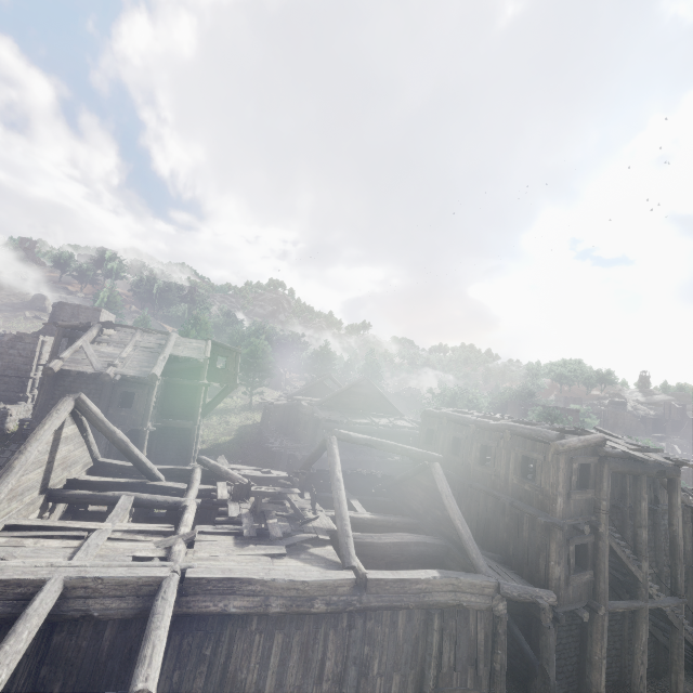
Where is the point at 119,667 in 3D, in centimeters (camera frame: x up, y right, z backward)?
(-694, -491, -749)

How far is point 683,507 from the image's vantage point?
17906mm

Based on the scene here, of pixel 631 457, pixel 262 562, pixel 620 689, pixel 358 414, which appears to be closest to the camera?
pixel 262 562

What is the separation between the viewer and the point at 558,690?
14.1 m

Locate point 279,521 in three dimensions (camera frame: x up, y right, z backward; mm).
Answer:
(-5985, -2279, -11859)

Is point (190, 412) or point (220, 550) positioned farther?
point (190, 412)

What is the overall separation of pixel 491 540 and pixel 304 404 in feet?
62.3

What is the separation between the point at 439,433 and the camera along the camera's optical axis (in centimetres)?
1928

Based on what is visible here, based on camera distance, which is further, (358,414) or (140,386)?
(358,414)

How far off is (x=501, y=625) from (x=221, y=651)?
8.06 meters

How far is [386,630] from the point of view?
9.46m

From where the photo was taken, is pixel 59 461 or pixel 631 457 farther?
pixel 631 457

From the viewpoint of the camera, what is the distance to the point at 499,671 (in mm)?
10266

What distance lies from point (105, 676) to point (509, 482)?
13.8m

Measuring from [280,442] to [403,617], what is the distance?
18.1 metres

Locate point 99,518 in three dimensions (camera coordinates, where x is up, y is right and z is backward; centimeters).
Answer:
(-750, -1082, -1515)

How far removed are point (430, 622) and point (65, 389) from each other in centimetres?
2034

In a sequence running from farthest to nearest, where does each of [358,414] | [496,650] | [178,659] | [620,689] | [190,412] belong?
1. [358,414]
2. [190,412]
3. [620,689]
4. [496,650]
5. [178,659]

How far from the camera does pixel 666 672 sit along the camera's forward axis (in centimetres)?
1659

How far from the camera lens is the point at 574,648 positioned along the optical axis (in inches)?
576

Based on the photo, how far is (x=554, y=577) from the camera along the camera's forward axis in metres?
11.9

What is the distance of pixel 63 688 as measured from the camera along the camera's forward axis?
716 centimetres

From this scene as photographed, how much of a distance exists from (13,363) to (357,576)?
36356 millimetres
